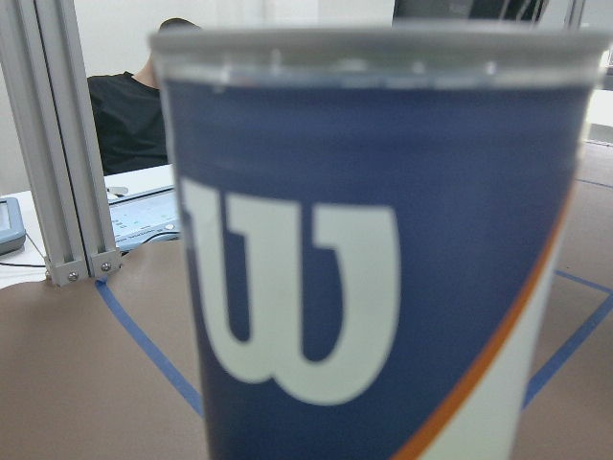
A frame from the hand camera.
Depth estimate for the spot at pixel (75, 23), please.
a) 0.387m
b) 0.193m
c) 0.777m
a
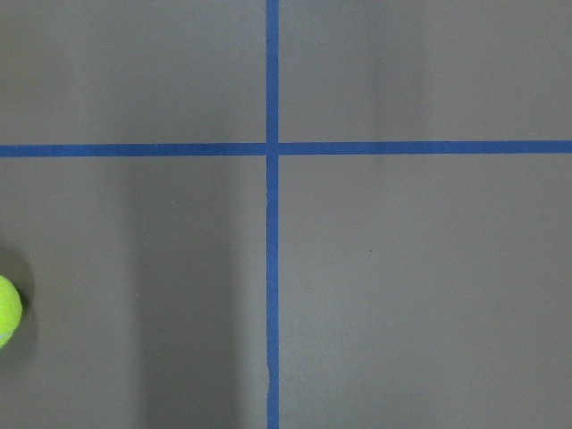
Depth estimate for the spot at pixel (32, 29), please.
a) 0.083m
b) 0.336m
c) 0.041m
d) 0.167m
b
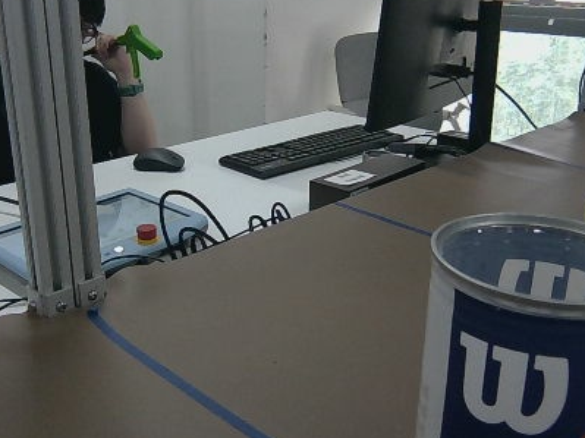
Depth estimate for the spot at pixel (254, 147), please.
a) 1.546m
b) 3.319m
a
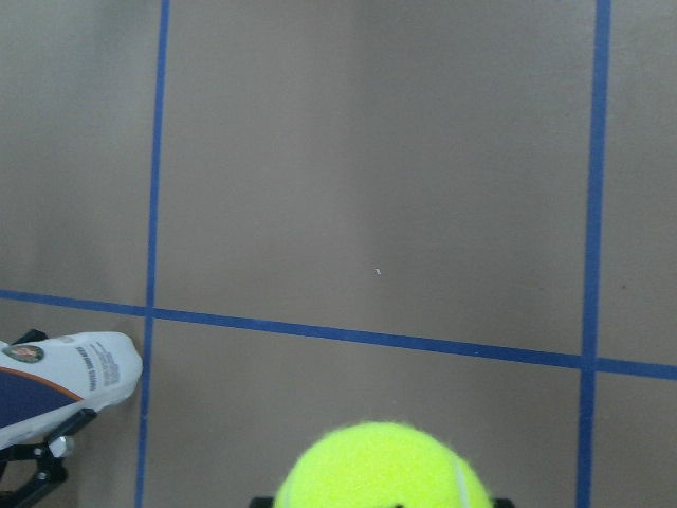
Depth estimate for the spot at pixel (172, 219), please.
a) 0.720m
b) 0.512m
b
